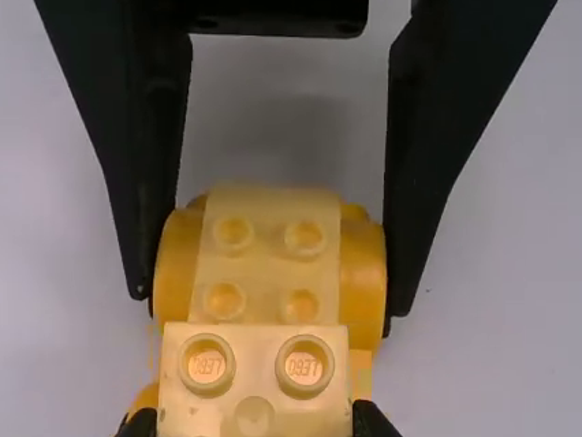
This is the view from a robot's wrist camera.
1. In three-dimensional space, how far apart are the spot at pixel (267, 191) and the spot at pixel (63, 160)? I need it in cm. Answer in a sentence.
The vector from the spot at pixel (267, 191) to the spot at pixel (63, 160) has a length of 9.0 centimetres.
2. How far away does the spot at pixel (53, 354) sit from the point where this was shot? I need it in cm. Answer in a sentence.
The spot at pixel (53, 354) lies at roughly 14.4 centimetres from the camera.
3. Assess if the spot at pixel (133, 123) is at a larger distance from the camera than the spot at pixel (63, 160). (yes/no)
no
